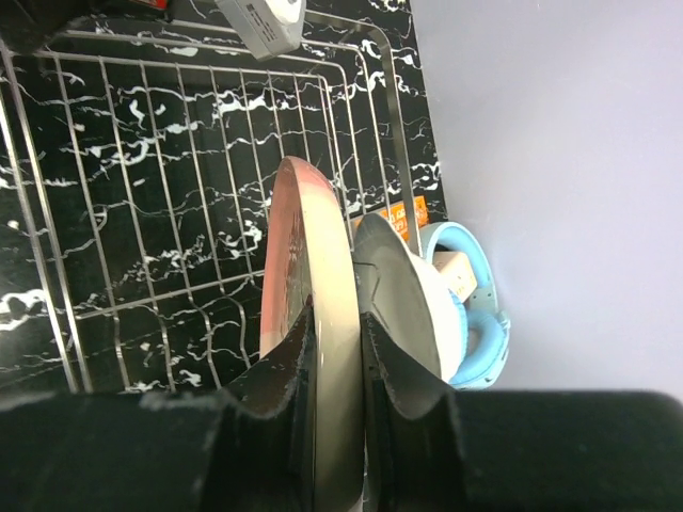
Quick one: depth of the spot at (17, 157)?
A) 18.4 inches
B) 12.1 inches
B)
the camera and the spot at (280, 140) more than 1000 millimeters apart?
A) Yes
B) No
B)
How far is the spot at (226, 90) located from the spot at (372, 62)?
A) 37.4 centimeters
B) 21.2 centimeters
B)
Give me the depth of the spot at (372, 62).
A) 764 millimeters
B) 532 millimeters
B)
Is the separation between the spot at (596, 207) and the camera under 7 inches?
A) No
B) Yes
A)
